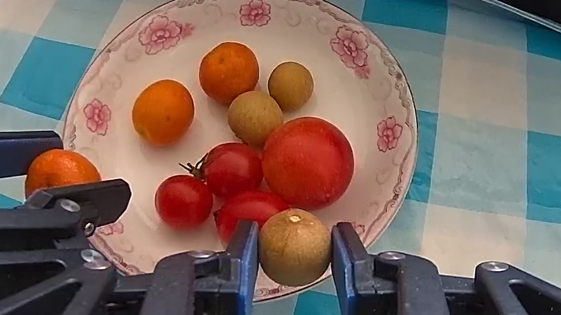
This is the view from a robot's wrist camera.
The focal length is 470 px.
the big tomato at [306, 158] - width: 43 mm
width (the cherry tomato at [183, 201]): 28 mm
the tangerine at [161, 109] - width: 36 mm
